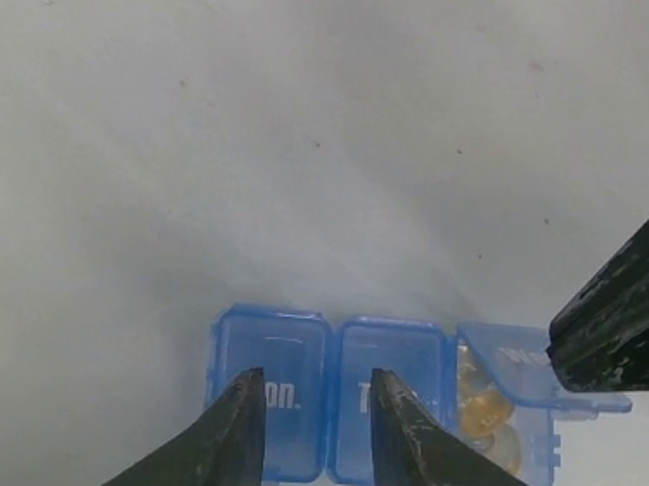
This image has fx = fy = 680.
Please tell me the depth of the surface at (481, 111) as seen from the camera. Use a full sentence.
The surface at (481, 111) lies at roughly 20.5 centimetres from the camera.
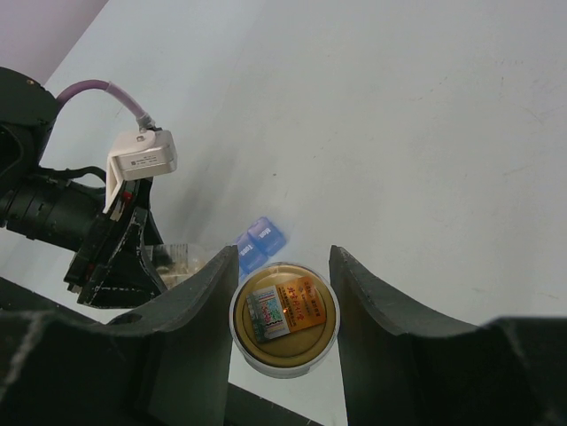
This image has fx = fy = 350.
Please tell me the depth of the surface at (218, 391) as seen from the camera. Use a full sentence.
The surface at (218, 391) lies at roughly 10.3 centimetres from the camera.
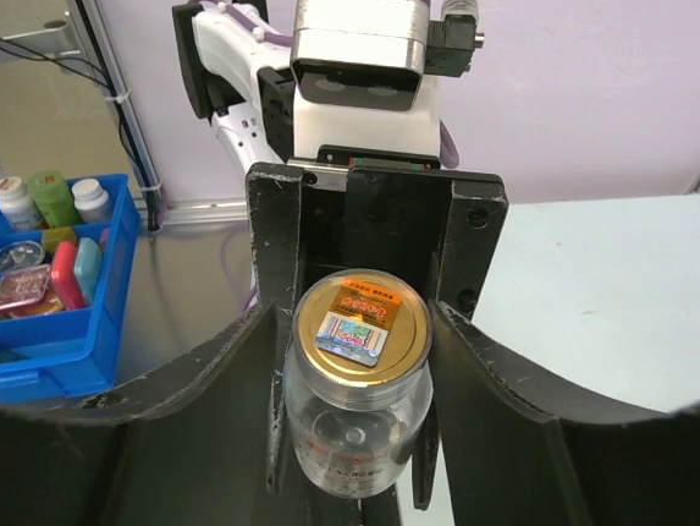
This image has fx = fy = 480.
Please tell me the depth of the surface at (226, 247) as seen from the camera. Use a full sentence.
The surface at (226, 247) lies at roughly 78.1 centimetres from the camera.
